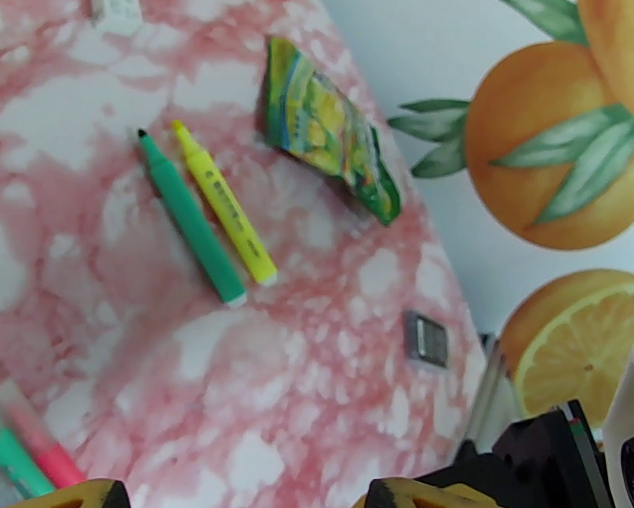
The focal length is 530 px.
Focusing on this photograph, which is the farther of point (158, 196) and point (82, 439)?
point (158, 196)

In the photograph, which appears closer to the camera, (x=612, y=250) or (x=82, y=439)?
(x=82, y=439)

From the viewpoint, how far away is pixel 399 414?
464 millimetres

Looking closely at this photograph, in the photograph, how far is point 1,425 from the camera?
18.7cm

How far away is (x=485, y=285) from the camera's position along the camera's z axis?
72.3cm

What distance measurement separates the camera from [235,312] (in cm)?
33.3

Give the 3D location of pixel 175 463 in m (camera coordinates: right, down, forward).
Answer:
(-0.073, 0.113, 0.264)

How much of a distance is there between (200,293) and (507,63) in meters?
0.482

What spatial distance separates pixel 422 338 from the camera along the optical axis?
513mm

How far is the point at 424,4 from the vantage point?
599mm

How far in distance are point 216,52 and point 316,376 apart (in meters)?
0.259

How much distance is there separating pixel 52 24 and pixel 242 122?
164mm

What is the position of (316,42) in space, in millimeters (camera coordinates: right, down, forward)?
(4, -223, 535)

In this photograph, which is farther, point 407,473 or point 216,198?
point 407,473

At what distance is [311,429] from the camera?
0.362 meters

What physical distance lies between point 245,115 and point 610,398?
67.8cm

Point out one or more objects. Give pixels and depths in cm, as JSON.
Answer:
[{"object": "green pen", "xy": [191, 214], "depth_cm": 30.9}]

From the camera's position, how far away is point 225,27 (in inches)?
16.24
